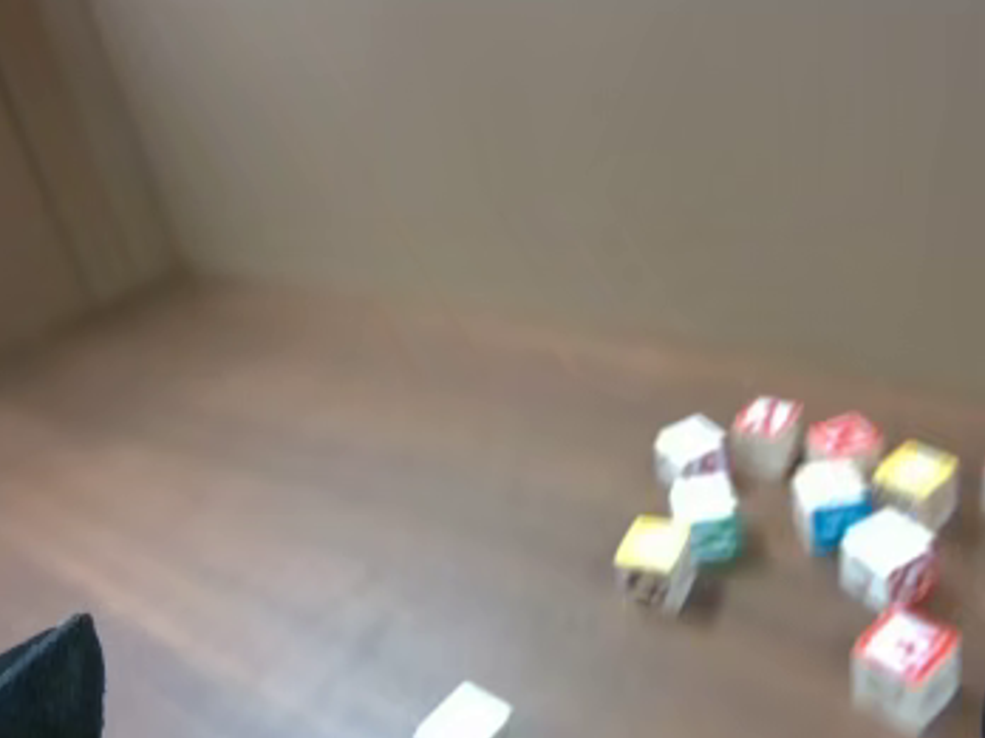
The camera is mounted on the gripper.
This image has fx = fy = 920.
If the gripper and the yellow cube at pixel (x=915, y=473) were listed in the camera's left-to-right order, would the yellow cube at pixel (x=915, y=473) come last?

Yes.

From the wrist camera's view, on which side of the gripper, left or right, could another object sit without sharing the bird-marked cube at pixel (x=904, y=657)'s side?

Left.

